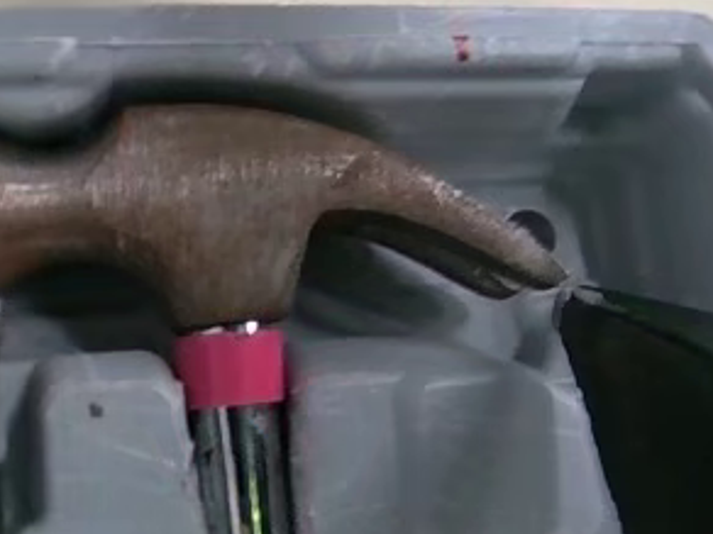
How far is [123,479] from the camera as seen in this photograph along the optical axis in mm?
99

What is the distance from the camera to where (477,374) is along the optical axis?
0.115 m

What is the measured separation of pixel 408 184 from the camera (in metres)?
0.109

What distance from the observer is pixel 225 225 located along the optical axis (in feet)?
0.339

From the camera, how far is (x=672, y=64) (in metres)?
0.124

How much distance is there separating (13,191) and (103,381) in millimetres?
23

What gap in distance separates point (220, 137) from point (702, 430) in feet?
0.179

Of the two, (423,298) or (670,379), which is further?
(423,298)

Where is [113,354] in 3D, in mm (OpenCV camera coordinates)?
(-27, 10, 105)

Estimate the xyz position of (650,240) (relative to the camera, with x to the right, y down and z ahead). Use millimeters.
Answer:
(37, -4, 129)

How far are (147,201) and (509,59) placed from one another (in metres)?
0.046

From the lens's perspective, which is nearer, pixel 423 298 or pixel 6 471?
pixel 6 471

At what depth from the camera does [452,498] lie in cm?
10.9

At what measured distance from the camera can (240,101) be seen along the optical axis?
108 millimetres

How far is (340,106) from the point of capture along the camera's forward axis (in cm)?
11.2

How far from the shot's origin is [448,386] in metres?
0.113

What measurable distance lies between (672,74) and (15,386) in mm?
88

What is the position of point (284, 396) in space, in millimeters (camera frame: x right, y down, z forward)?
(-8, 14, 107)

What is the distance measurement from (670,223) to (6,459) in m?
0.086
